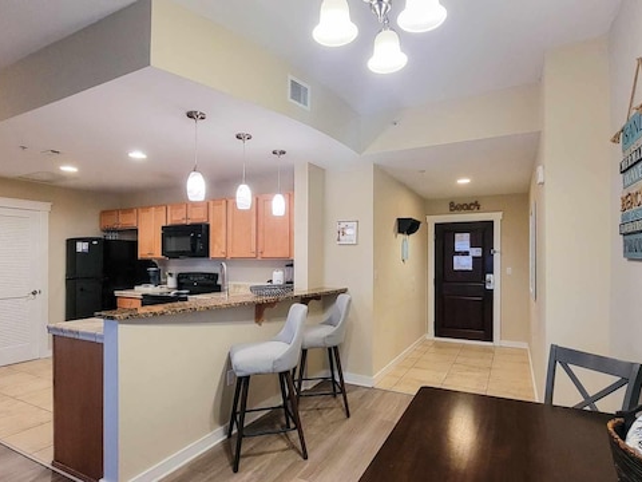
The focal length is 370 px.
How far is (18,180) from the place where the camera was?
15.9ft

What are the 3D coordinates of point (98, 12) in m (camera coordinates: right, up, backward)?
(-1.24, 1.27, -2.05)

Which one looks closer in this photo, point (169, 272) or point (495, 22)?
point (495, 22)

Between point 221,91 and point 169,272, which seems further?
point 169,272

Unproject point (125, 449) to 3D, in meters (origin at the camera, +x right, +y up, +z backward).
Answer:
(-1.14, -1.21, -2.14)

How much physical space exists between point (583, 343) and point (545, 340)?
0.25m

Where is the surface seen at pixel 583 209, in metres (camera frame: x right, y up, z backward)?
(1.73, 0.21, -2.44)

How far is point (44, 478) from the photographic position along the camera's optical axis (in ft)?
7.60

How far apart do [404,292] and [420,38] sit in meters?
3.38

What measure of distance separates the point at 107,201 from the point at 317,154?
13.7 feet

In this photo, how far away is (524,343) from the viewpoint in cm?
560

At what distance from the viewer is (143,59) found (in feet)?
6.38

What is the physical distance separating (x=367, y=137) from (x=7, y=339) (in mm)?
5169

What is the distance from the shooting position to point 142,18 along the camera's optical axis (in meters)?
1.96

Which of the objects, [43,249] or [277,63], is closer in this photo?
[277,63]

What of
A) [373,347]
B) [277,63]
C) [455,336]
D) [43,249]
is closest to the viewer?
[277,63]

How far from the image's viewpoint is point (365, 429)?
117 inches

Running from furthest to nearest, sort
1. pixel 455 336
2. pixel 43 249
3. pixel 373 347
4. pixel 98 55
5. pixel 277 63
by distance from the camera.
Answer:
1. pixel 455 336
2. pixel 43 249
3. pixel 373 347
4. pixel 277 63
5. pixel 98 55

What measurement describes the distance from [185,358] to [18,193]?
415cm

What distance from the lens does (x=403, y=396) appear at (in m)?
3.65

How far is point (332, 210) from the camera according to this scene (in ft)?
13.8

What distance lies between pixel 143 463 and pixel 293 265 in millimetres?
2536

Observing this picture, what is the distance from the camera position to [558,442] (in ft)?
3.94
